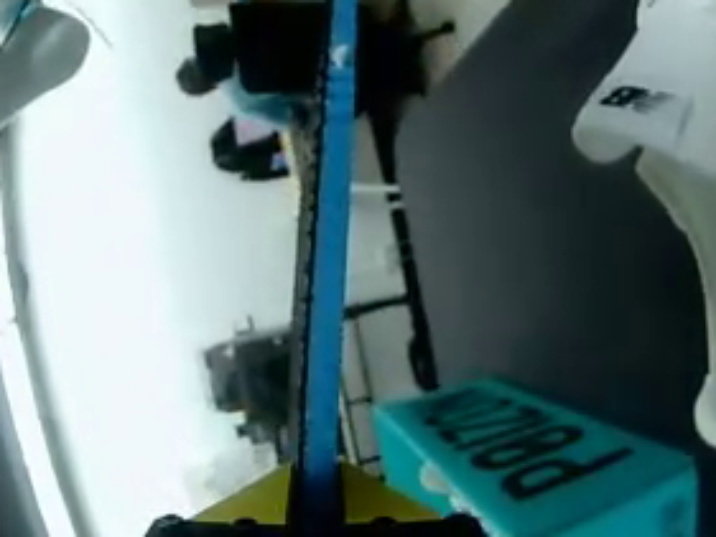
What distance is there between the spot at x=42, y=128 and the spot at x=192, y=151 (metres)?
Answer: Roughly 1.03 meters.
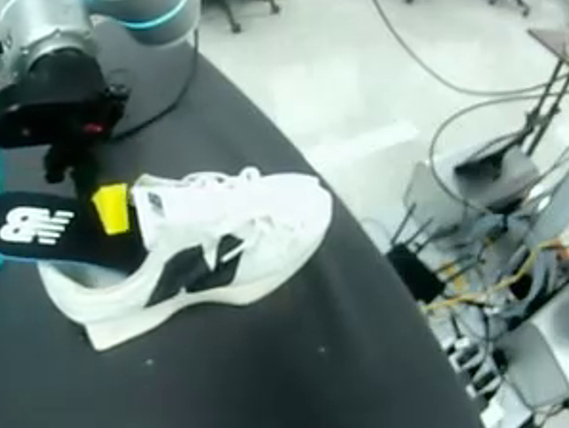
What distance is there between the spot at x=380, y=167 and the spot at x=434, y=8 (metres)?
Answer: Roughly 2.02 meters.
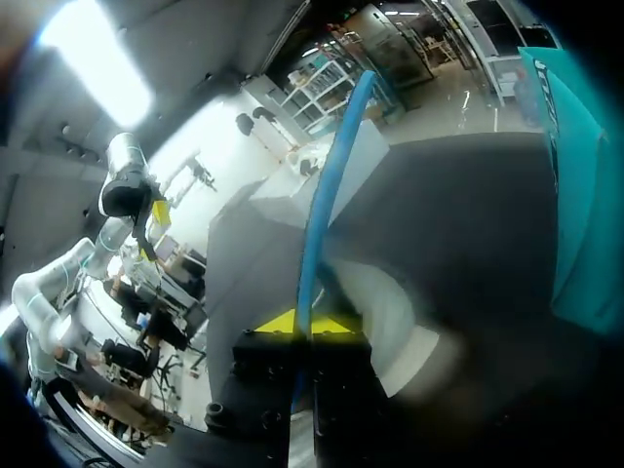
What distance is there between the spot at x=455, y=172 and the spot at x=277, y=259 (metres)?
Answer: Roughly 0.40 meters.
